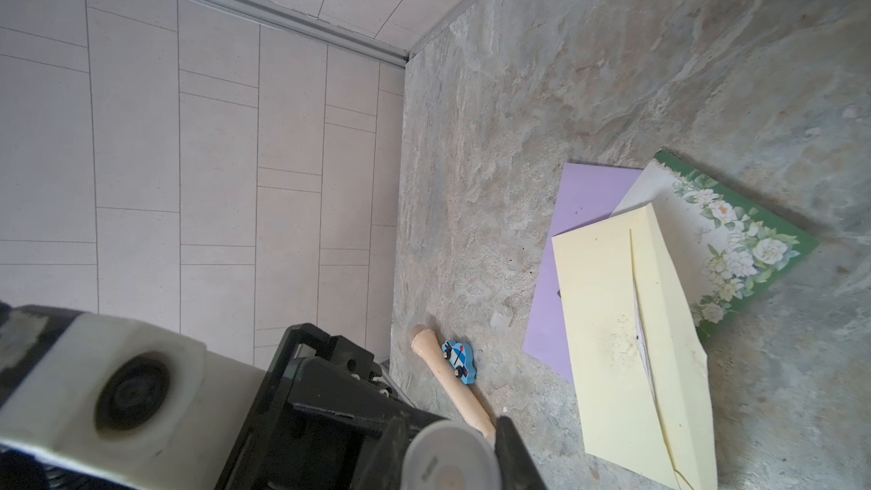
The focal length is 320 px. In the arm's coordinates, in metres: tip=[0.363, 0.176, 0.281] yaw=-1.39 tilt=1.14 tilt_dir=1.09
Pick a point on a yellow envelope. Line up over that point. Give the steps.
Yellow envelope: pixel (647, 415)
Where the gripper would land: (762, 354)
Error right in the image: about -0.079 m
Error up in the image: about -0.059 m
Image right, in the arm's axes = (cos(yaw), sin(yaw)) = (cos(-1.39), sin(-1.39)) = (0.180, -0.984)
Image up, in the arm's axes = (-sin(yaw), cos(yaw)) = (0.984, 0.180)
Move = error right * image right + error up * image up = -0.079 * (0.180, -0.984) + (-0.059) * (0.984, 0.180) = (-0.072, 0.067) m
Target = tip + move = (0.363, 0.176) + (-0.072, 0.067) = (0.291, 0.243) m
Length of the move = sqrt((-0.072)^2 + 0.067^2) = 0.098 m
Lined up to begin with (within 0.02 m)? 0.098 >= 0.02, so no
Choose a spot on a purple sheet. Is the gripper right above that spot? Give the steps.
Purple sheet: pixel (592, 186)
Where the gripper would land: (762, 354)
Error right in the image: about -0.115 m
Error up in the image: about 0.143 m
Image right, in the arm's axes = (cos(yaw), sin(yaw)) = (cos(-1.39), sin(-1.39)) = (0.180, -0.984)
Image up, in the arm's axes = (-sin(yaw), cos(yaw)) = (0.984, 0.180)
Move = error right * image right + error up * image up = -0.115 * (0.180, -0.984) + 0.143 * (0.984, 0.180) = (0.120, 0.139) m
Target = tip + move = (0.363, 0.176) + (0.120, 0.139) = (0.483, 0.315) m
Length of the move = sqrt(0.120^2 + 0.139^2) = 0.184 m
Lined up (within 0.02 m)? 0.184 >= 0.02, so no
